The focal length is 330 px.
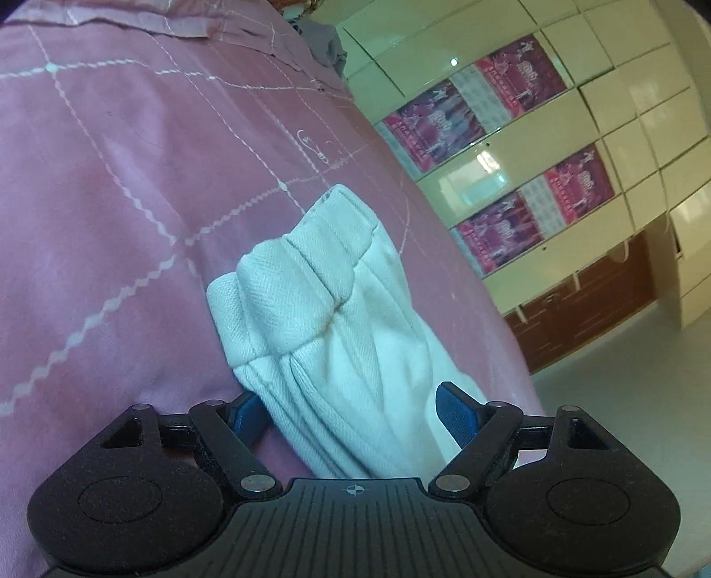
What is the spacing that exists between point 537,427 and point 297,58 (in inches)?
26.08

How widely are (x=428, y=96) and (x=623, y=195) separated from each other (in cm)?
145.0

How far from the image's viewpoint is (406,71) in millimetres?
1436

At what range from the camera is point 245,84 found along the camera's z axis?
0.272 meters

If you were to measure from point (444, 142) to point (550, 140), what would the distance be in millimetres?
661

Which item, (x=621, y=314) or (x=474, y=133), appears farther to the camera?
(x=621, y=314)

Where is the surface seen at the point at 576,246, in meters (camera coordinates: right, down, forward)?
(1.470, -0.413, 1.841)

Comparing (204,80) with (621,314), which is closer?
(204,80)

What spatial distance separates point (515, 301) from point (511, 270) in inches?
9.64

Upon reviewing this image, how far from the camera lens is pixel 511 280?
2.038 m

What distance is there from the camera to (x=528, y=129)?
1.510 meters

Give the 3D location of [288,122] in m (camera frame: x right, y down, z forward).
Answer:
(-0.074, -0.201, 0.316)

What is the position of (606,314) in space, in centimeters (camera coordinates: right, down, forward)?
(240.1, 5.9, 253.3)

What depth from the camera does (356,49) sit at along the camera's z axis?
1387mm

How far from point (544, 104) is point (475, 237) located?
952 millimetres

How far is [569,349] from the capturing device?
279.3cm

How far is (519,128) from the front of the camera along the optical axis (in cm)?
151.8

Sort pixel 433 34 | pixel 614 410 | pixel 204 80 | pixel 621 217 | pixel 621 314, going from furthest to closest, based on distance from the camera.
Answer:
1. pixel 621 314
2. pixel 614 410
3. pixel 621 217
4. pixel 433 34
5. pixel 204 80

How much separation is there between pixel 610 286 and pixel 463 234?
1755mm

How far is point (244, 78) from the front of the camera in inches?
10.96

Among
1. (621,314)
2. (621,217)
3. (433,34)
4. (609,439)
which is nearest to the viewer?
(609,439)

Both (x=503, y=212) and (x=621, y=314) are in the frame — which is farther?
(x=621, y=314)

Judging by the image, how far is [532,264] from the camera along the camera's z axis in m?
1.956
